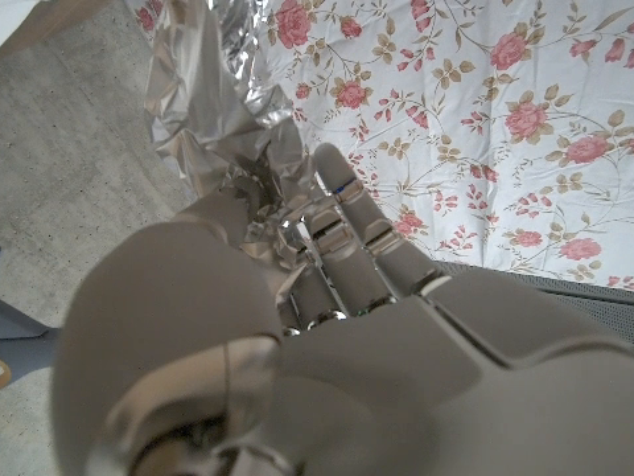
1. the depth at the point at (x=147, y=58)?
36.0 inches
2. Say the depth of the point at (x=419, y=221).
33.3 inches
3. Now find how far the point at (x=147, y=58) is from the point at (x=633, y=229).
50.9 inches
